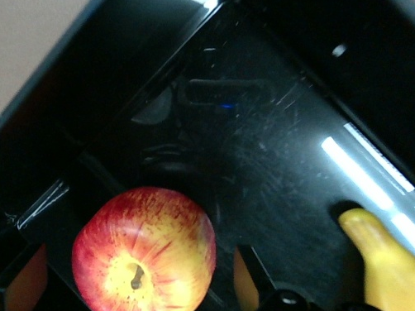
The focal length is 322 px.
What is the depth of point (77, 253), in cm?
15.6
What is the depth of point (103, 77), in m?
0.15
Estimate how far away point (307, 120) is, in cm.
18.3
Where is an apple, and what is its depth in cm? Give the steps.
Location: (144, 259)
Opposite edges: (97, 210), (195, 309)
Size in the image = √((195 - 97)² + (309 - 210)²) = 139 px
Physical size ≈ 6.5 cm
Depth = focal length · physical size / size in the image = 322 · 6.5 / 139 = 15.1 cm
